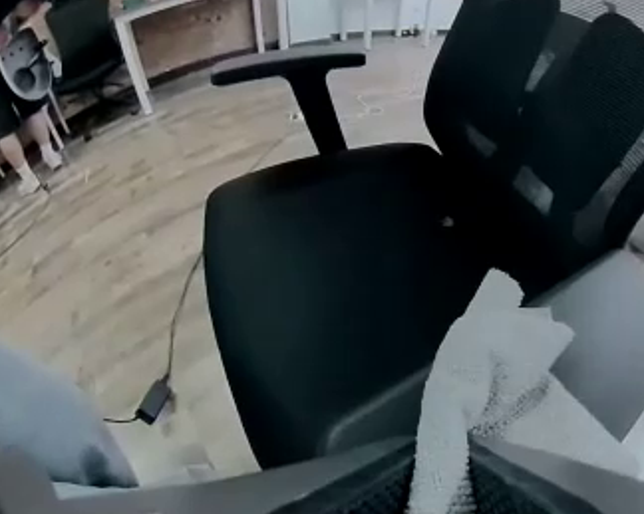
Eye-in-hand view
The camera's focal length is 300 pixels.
which one closer to camera, pixel (269, 185) or pixel (396, 300)?
Answer:
pixel (396, 300)
i need the depth for pixel (191, 340)
Measure in centimetres.
Answer:
91.6
What's the distance from my viewpoint to pixel (372, 342), in centimetres?
Answer:
32.8
